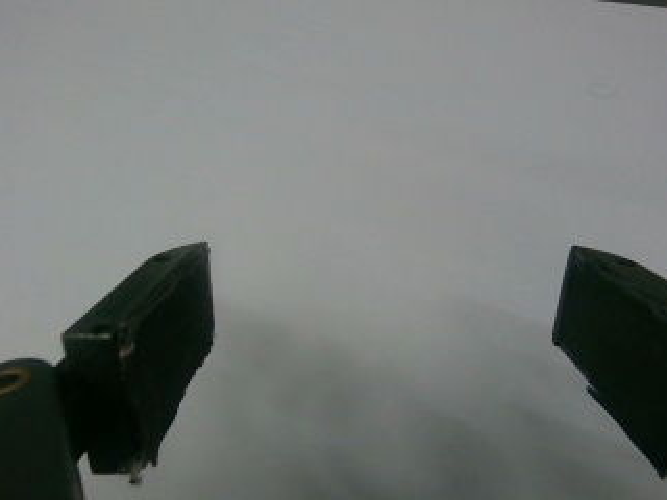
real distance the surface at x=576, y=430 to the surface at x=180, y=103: 9.2 inches
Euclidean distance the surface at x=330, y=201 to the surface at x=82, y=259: 4.0 inches
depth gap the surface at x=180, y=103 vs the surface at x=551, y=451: 4.4 inches
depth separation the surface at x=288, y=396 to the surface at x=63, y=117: 3.7 inches
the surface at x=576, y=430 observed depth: 5.4 inches
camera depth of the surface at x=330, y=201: 7.9 inches
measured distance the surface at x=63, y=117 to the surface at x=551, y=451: 10.4 inches
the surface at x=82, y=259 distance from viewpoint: 6.9 inches
